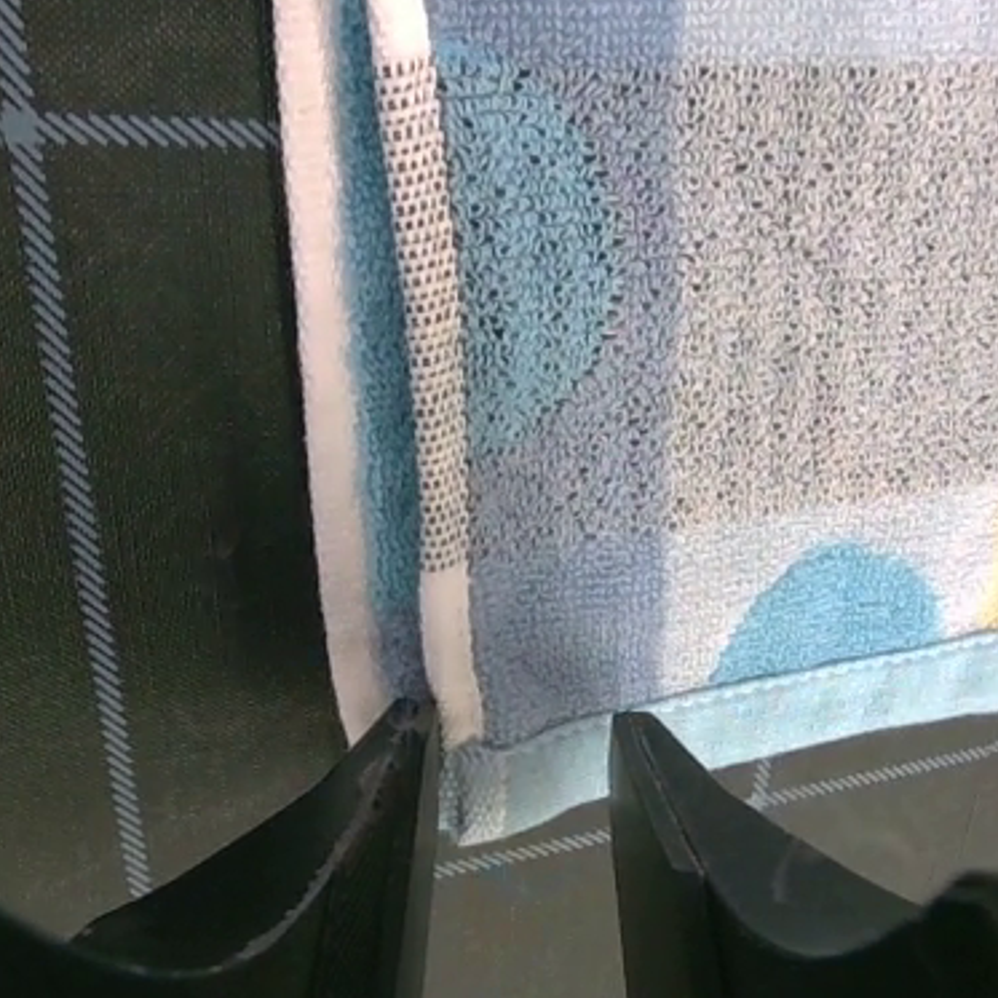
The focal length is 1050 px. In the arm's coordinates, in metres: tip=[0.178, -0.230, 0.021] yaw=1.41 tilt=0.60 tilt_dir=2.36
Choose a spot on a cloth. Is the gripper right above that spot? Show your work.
Cloth: pixel (884, 335)
Where the gripper would land: (509, 720)
Error right in the picture: about 0.056 m
Error up in the picture: about 0.053 m
Picture right, in the arm's axes = (cos(yaw), sin(yaw)) = (cos(1.41), sin(1.41)) = (0.160, 0.987)
Picture up, in the arm's axes = (-sin(yaw), cos(yaw)) = (-0.987, 0.160)
Move = error right * picture right + error up * picture up = 0.056 * (0.160, 0.987) + 0.053 * (-0.987, 0.160) = (-0.043, 0.064) m
New position = tip + move = (0.178, -0.230) + (-0.043, 0.064) = (0.135, -0.166) m
Length of the move = sqrt((-0.043)^2 + 0.064^2) = 0.077 m
Lined up (within 0.02 m)? 0.077 >= 0.02, so no
